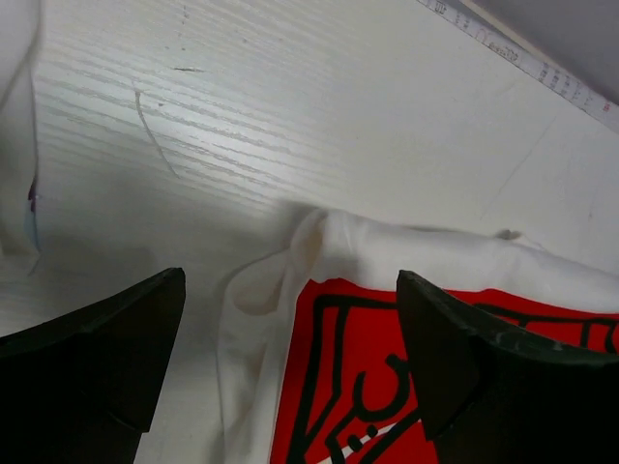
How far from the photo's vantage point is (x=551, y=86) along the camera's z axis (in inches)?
10.04

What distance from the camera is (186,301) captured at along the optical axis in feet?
0.62

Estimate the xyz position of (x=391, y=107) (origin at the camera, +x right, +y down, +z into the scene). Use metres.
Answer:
(0.049, -0.071, 0.210)

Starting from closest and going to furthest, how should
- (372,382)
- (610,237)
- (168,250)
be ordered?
(168,250)
(372,382)
(610,237)

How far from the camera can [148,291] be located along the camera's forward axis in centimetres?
11.8

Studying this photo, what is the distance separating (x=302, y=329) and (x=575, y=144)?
0.812 feet

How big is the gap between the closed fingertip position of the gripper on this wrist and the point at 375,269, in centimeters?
4.9

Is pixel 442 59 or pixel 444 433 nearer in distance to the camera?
pixel 444 433

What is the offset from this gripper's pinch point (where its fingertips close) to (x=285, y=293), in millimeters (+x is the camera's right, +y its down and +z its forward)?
(-2, 11, 32)

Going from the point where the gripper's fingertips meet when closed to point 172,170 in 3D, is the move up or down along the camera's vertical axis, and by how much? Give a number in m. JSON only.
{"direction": "up", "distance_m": 0.047}

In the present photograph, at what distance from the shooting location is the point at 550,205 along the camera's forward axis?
27.7 centimetres

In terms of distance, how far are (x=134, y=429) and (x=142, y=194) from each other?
10.0cm

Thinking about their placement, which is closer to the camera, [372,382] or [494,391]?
[494,391]

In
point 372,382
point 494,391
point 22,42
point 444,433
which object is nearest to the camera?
point 494,391

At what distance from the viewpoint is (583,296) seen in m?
0.23

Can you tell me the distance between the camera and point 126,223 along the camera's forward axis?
171 millimetres

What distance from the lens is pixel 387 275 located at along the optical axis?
0.599 feet

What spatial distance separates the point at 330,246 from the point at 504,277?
12.1cm

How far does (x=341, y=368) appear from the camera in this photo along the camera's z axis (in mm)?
195

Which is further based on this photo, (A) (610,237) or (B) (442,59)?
(A) (610,237)

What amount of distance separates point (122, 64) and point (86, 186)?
0.175 ft

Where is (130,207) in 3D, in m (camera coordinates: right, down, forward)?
(-0.077, -0.013, 0.170)

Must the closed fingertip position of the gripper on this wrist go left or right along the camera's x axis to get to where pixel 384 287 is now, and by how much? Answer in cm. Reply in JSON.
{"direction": "right", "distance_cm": 4.5}

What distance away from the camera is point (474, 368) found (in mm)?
80

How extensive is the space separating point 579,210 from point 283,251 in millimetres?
243

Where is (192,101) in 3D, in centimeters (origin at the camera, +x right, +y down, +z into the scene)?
(-4.9, -6.1, 17.1)

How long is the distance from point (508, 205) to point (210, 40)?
0.21 metres
